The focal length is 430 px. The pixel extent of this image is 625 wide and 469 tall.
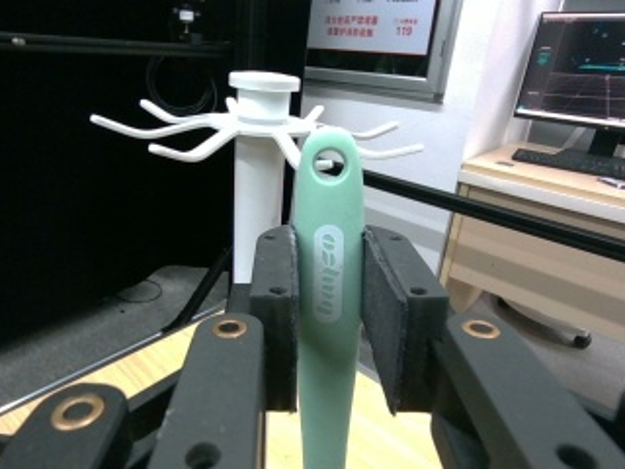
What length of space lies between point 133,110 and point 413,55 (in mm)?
969

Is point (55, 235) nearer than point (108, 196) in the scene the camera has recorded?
Yes

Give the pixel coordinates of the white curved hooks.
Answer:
(174, 127)

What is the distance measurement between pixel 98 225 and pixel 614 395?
75.10 inches

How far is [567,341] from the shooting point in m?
1.767

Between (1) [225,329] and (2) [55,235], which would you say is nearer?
(1) [225,329]

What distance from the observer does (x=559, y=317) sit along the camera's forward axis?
134.3 cm

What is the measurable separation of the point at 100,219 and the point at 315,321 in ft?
5.183

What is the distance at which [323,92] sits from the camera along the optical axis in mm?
1674

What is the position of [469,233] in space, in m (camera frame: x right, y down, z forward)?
(0.529, -0.003, 1.457)

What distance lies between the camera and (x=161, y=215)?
5.504 ft

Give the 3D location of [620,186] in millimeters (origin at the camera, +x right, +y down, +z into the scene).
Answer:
(880, -137, 1250)

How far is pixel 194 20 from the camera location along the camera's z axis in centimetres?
146.0

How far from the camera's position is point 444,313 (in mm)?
73

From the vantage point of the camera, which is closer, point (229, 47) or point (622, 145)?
point (229, 47)

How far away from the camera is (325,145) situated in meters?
0.090

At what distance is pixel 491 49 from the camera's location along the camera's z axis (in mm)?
1280

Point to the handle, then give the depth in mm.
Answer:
(329, 284), 94 mm

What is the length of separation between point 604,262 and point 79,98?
163.6 cm
